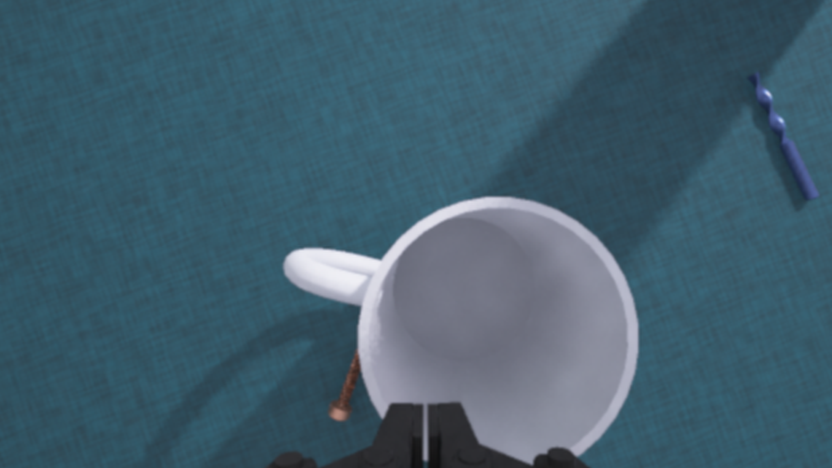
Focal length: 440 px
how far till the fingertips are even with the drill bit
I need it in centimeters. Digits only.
13

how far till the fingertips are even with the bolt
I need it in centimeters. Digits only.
12

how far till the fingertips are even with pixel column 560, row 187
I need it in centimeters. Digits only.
13

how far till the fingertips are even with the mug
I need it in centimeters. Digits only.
13

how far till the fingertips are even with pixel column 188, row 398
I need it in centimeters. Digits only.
13

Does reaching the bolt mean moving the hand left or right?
left

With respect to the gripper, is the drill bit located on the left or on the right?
right

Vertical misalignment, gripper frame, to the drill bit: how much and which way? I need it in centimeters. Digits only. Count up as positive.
10

